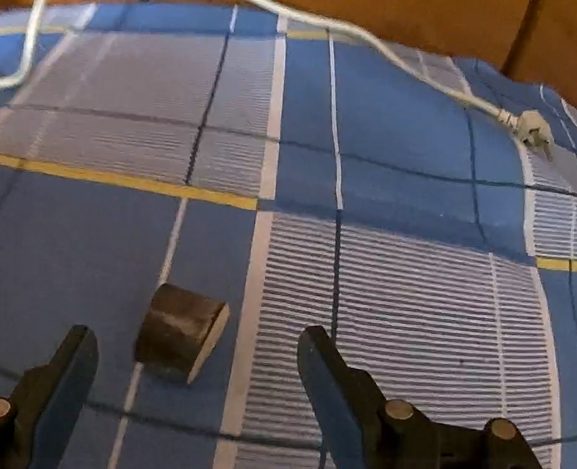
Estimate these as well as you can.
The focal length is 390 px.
(1) Which object lies further away from the lens, pixel (112,378) or pixel (39,200)?
Solution: Farther: pixel (39,200)
(2) What depth would a depth sensor at the camera report for pixel (352,269)?
Solution: Pixel (352,269) sits about 0.176 meters away.
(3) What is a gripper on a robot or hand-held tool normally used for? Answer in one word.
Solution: Grasping
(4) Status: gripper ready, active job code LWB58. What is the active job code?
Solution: The active job code is LWB58.
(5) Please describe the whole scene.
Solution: A small brown block sits on a blue cloth with white, dark and yellow lines. Two dark gripper fingers reach in from the bottom edge. A white cord runs along the top, with a brown surface behind it.
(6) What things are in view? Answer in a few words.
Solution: Brown block, plaid cloth, white cord, gripper fingers
(7) Roughly how far is pixel (150,227) from the blue plaid cloth at (392,265) in the actual scene?
Solution: Around 0.115 meters.
(8) What's the z-distance of the blue plaid cloth at (392,265) from the camera?
Solution: Estimated at 0.181 meters.
